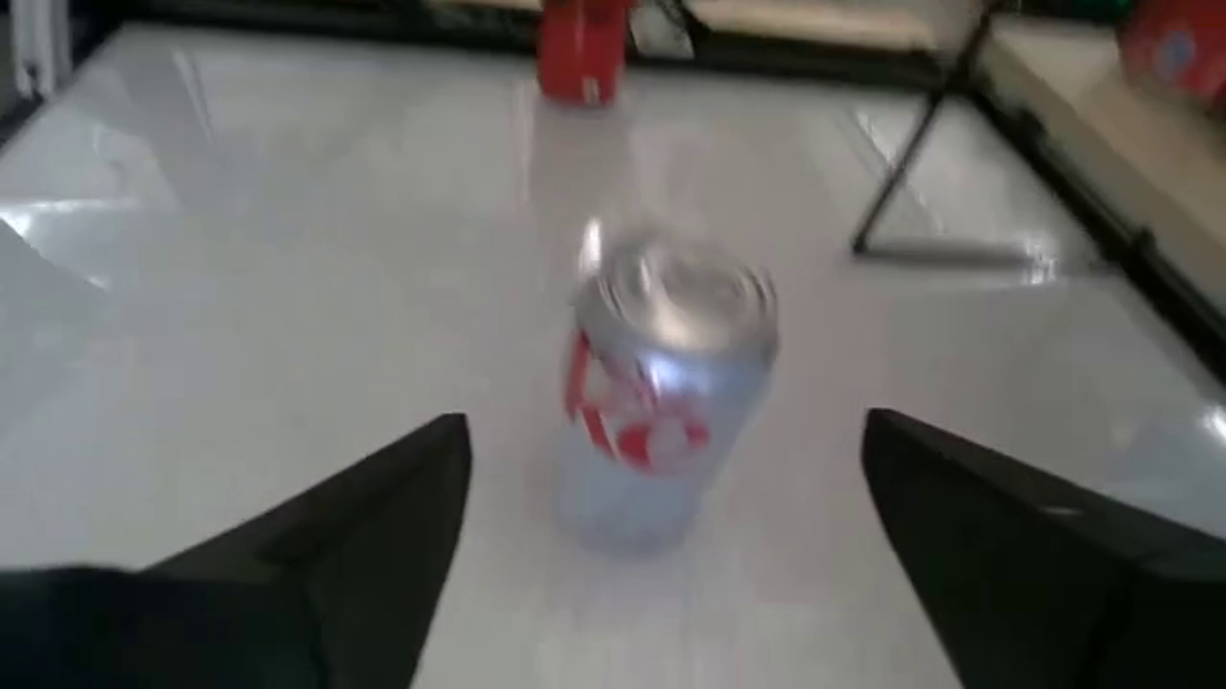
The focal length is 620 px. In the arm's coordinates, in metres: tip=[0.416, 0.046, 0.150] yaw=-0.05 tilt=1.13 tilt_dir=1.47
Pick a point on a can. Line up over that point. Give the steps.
Can: at (658, 406)
Spot straight below the gripper: below the picture
Error right in the picture ≈ 0.009 m
Error up in the picture ≈ 0.054 m
Picture right, in the arm's axes = (cos(yaw), sin(yaw)) = (cos(-0.05), sin(-0.05)) = (0.999, -0.050)
Picture up, in the arm's axes = (-sin(yaw), cos(yaw)) = (0.050, 0.999)
Move = error right · picture right + error up · picture up = 0.009 · (0.999, -0.050) + 0.054 · (0.050, 0.999) = (0.012, 0.053) m
New position = tip + move = (0.416, 0.046) + (0.012, 0.053) = (0.428, 0.099) m
Length of the move = √(0.012² + 0.053²) = 0.054 m
Lined up before the move (within 0.02 m)? 0.054 ≥ 0.02, so no
